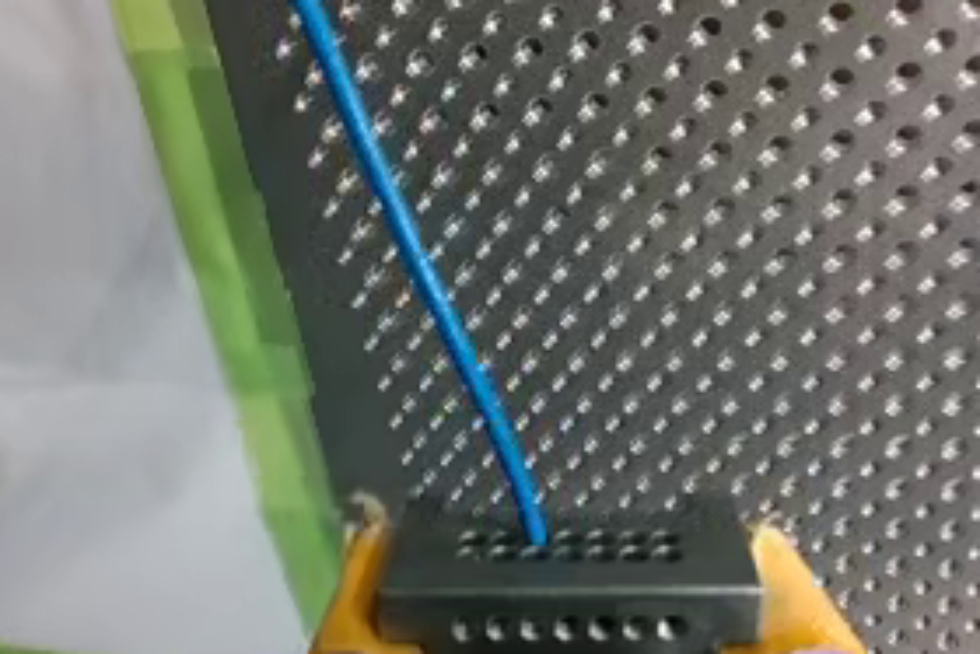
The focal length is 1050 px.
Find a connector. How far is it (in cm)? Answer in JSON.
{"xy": [568, 561], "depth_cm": 12.0}
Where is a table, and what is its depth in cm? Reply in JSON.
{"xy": [939, 323], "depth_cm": 37.2}
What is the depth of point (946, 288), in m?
0.36
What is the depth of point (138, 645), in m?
0.63
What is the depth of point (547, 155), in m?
0.38
